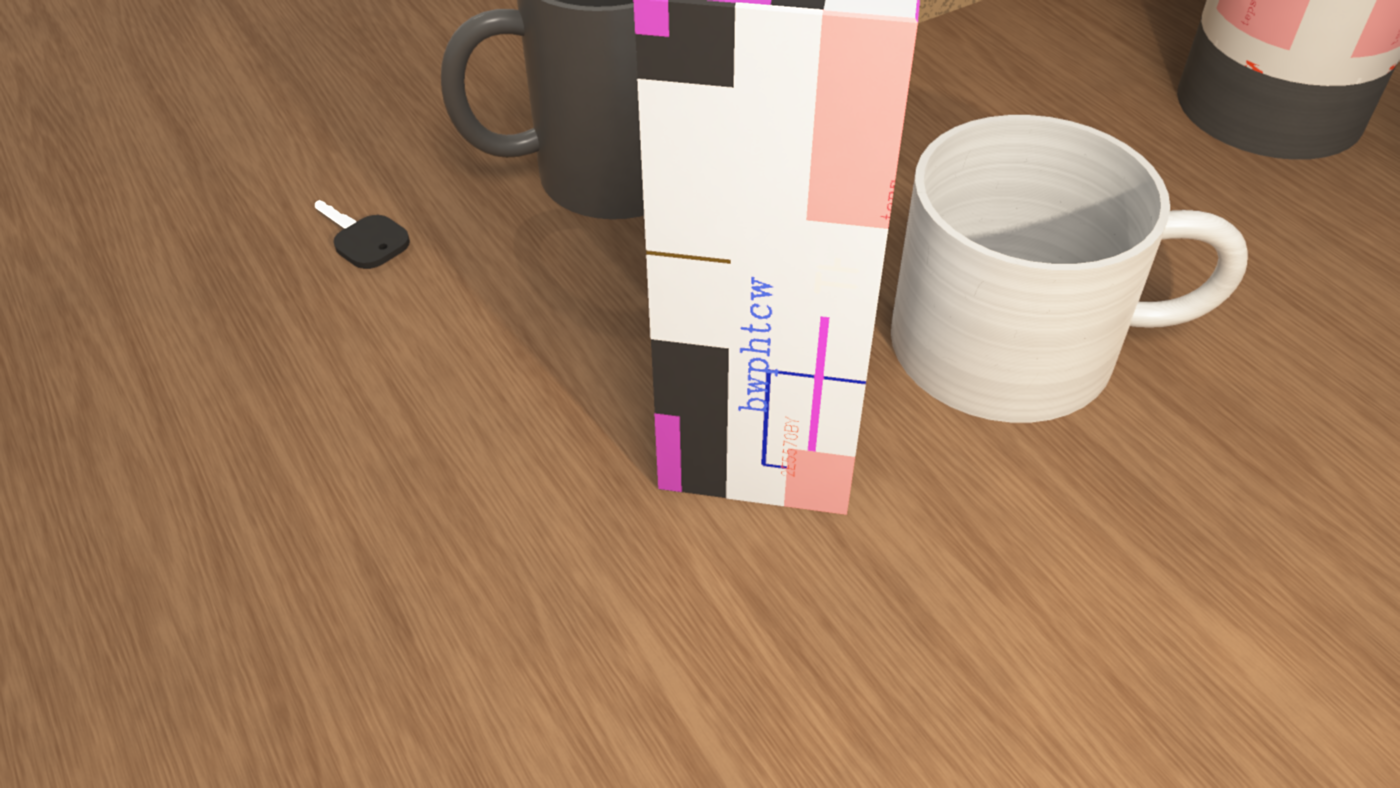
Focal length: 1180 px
The 3D distance between the mug seen at [1024, 311] and the key seen at [366, 238] comes to 28cm.
Between the key seen at [366, 238] and pixel [191, 655], the lens is nearest to pixel [191, 655].
The mug seen at [1024, 311] is at a depth of 40cm.
The Euclidean distance from pixel [191, 655] to pixel [649, 355] measures 20cm.
Going straight from pixel [1359, 55] to pixel [1171, 415] covers 20cm.
The depth of pixel [649, 355] is 47cm.
